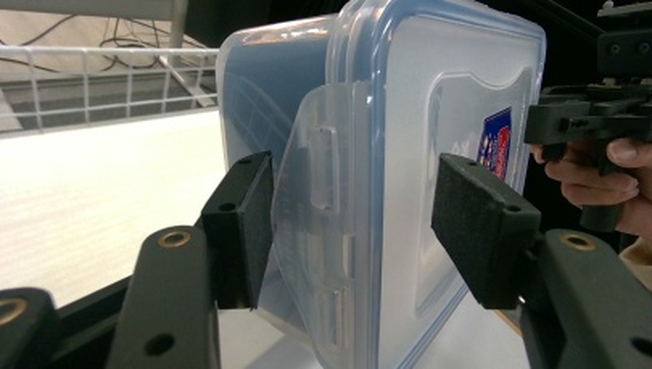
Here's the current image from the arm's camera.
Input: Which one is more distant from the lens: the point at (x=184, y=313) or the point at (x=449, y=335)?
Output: the point at (x=449, y=335)
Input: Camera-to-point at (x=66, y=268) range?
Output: 0.335 metres
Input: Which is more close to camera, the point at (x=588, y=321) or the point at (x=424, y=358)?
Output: the point at (x=588, y=321)
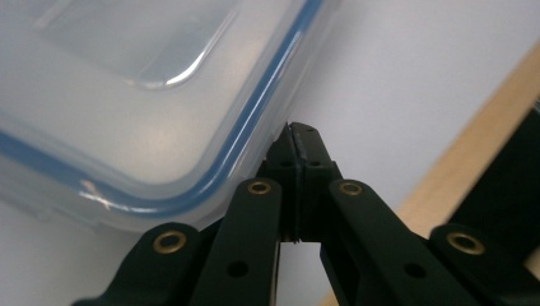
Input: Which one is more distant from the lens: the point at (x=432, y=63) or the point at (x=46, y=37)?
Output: the point at (x=432, y=63)
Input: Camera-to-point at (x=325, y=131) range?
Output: 0.151 metres
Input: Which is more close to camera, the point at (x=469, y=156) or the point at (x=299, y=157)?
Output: the point at (x=299, y=157)
